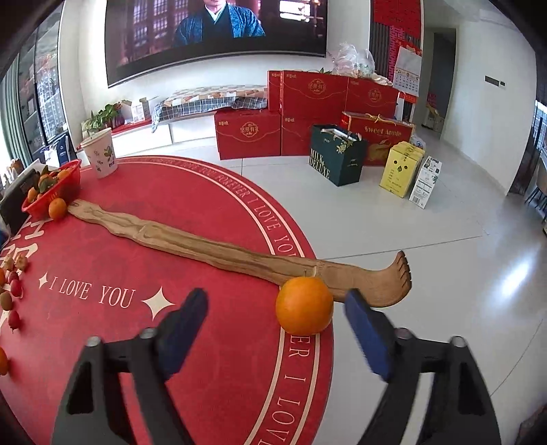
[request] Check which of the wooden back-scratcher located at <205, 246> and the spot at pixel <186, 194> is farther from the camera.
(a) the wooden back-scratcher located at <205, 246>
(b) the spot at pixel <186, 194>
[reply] b
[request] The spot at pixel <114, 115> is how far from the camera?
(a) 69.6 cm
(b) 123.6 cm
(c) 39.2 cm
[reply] b
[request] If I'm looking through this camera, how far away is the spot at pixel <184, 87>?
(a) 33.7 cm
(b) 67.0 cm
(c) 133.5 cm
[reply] c
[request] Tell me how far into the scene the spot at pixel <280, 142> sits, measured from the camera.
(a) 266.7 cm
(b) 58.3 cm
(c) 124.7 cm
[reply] c
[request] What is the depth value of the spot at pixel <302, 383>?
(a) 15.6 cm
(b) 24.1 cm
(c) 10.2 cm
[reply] c
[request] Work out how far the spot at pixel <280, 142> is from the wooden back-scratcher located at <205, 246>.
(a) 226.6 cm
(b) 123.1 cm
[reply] b
